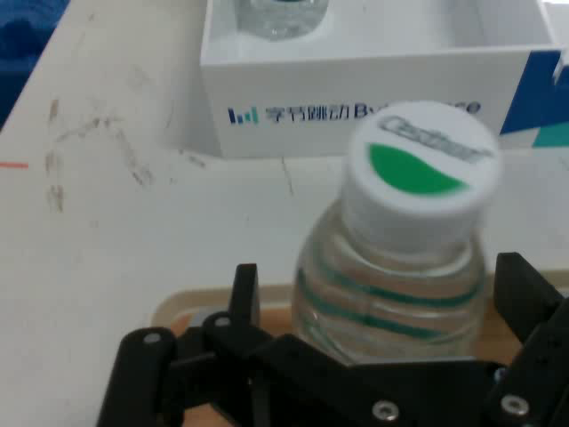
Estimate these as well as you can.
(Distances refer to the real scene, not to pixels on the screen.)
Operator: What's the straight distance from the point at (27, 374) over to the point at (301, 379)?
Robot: Around 25.6 cm
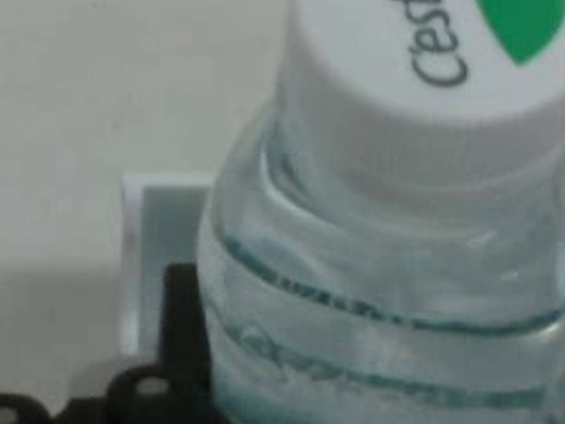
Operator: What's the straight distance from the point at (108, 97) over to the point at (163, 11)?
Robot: Around 3.5 cm
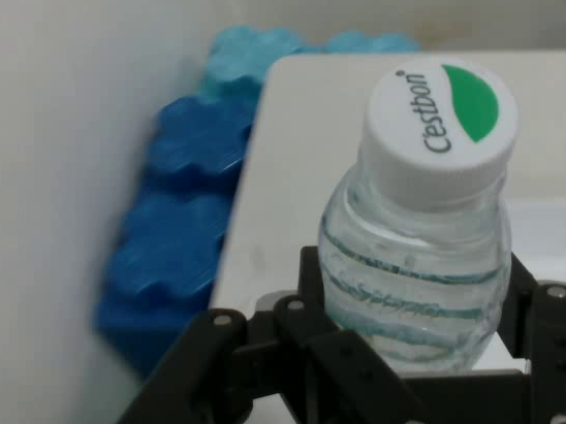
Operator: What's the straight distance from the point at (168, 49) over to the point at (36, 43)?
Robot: Around 28.1 cm
